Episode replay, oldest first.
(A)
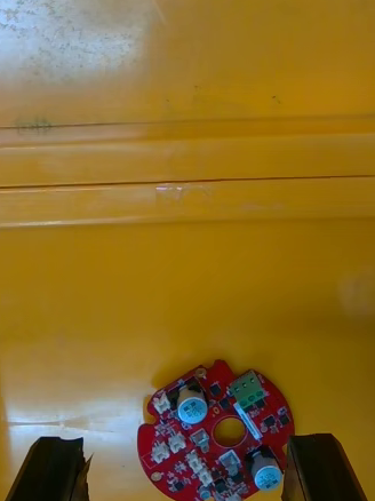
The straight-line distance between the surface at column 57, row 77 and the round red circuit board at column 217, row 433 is 213 mm.
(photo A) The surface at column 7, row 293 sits 249 mm from the camera.
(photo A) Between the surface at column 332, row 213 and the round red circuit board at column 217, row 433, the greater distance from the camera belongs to the round red circuit board at column 217, row 433.
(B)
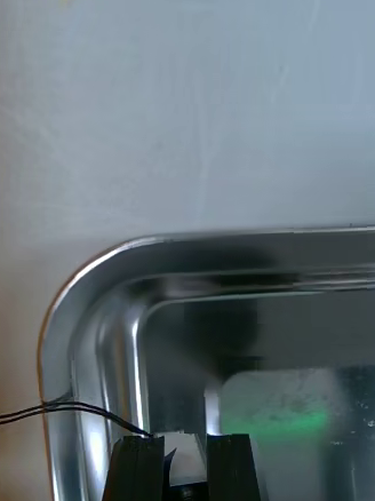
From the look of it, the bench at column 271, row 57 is 149 mm from the camera.
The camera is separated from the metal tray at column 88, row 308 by 132 mm.
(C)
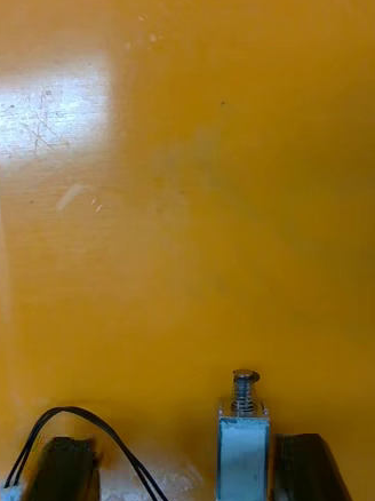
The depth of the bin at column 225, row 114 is 97 mm.
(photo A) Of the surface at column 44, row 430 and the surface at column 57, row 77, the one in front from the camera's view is the surface at column 57, row 77.
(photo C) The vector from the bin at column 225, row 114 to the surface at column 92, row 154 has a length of 31 mm.
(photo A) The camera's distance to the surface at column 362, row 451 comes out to 277 mm.
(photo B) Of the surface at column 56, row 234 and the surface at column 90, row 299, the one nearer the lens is the surface at column 90, row 299.
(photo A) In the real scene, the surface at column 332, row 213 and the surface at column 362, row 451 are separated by 186 mm, point to point.
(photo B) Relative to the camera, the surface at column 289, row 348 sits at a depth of 169 mm.
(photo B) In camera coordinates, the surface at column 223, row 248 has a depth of 129 mm.
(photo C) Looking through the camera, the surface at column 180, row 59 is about 95 mm away.
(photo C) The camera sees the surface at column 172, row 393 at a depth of 108 mm.
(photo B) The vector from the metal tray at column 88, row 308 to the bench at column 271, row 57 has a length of 101 mm.
